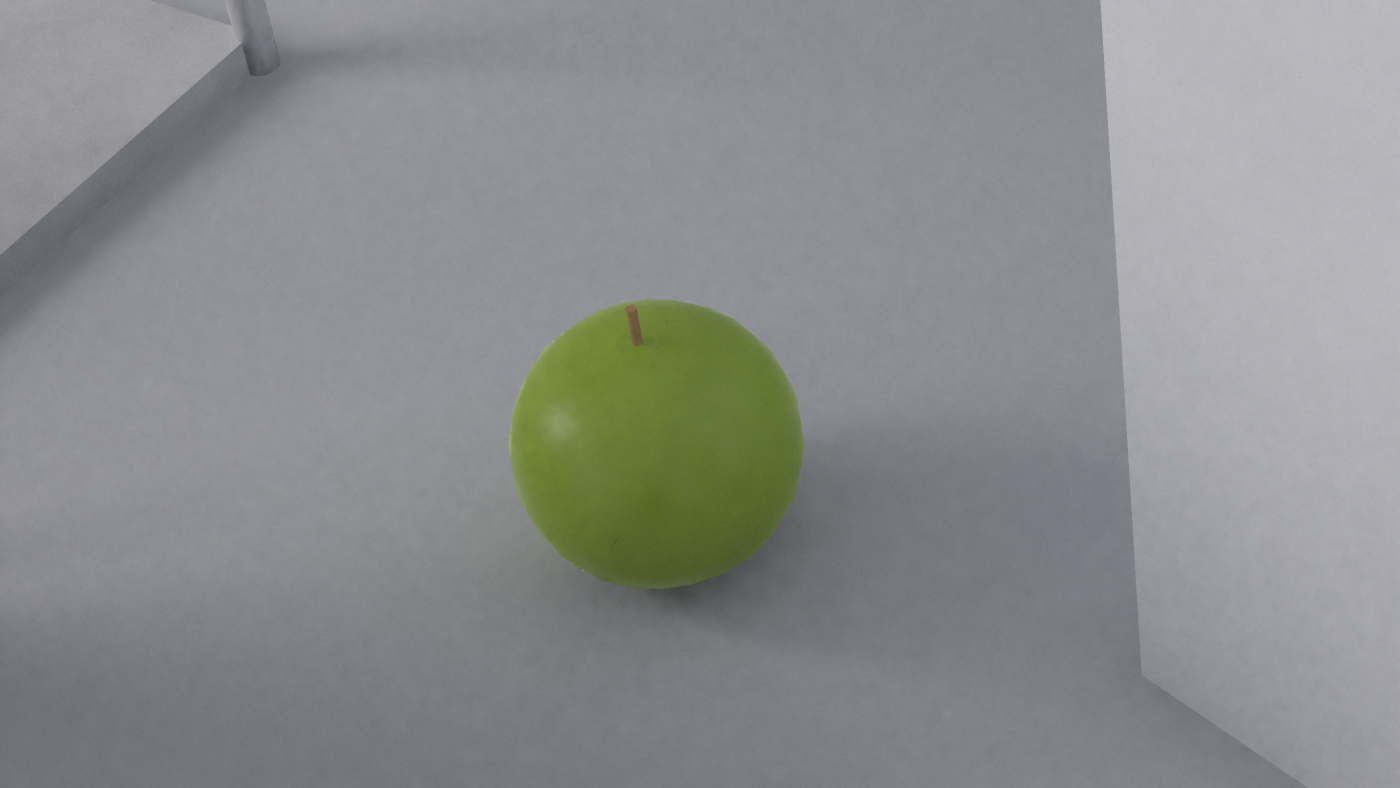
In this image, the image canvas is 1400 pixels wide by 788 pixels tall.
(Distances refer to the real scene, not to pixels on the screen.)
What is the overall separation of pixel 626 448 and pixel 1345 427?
0.174 metres

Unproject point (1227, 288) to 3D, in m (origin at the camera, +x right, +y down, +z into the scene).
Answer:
(0.100, -0.020, 0.632)

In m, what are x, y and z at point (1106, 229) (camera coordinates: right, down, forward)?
(0.103, -0.042, 0.850)

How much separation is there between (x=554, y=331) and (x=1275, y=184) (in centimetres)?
28.4

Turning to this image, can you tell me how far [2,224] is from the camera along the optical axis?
89.3cm

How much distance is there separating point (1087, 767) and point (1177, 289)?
0.124m

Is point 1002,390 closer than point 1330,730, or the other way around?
point 1330,730

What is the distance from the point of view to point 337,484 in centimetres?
81.6

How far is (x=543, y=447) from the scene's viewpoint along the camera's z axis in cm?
74.3

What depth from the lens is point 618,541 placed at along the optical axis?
29.17 inches

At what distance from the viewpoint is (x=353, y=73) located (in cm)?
94.3

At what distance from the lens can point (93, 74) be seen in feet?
3.082

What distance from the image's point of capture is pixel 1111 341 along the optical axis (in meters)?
0.818

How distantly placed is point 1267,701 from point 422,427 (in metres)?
0.234

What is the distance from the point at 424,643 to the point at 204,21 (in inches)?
10.06

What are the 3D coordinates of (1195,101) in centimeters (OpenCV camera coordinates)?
(9.0, -5.3, 60.8)

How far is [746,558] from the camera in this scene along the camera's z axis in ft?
2.495

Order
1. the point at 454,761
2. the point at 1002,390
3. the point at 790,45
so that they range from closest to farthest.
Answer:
1. the point at 454,761
2. the point at 1002,390
3. the point at 790,45

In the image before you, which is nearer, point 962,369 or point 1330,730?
point 1330,730

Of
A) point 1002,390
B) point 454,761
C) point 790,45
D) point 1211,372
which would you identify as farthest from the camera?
point 790,45

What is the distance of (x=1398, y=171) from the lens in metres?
0.574

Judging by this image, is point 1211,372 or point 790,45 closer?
point 1211,372

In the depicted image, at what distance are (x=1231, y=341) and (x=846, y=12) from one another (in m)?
0.315
